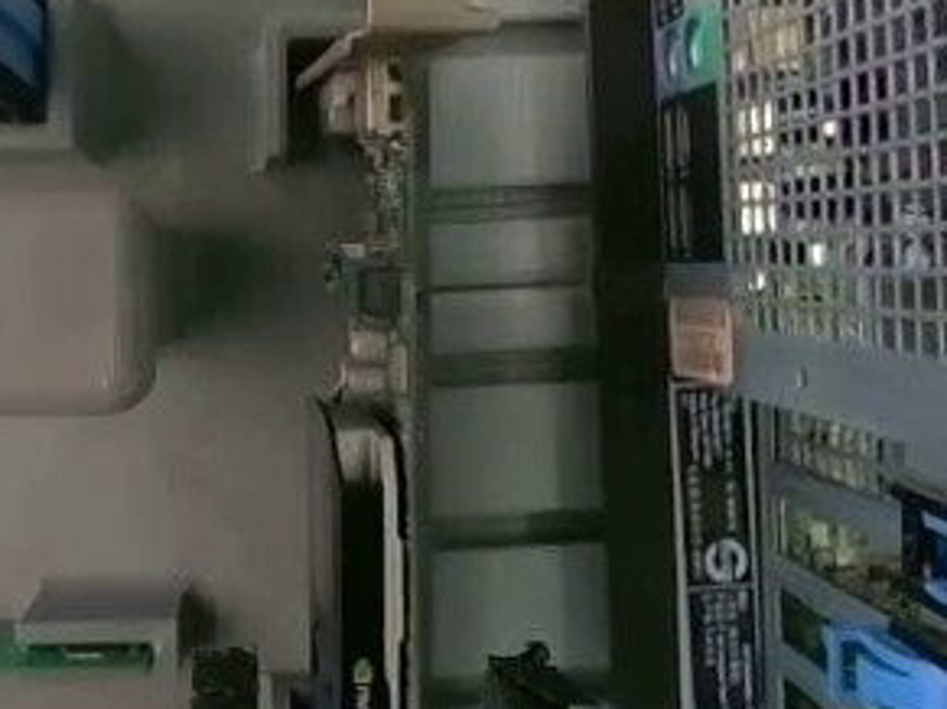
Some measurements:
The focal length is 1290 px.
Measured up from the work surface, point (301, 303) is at 0 cm.
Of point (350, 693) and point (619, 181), point (350, 693) is higher.
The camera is 31 cm above the work surface.
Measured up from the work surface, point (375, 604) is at 8 cm.
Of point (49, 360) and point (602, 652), point (49, 360) is higher.
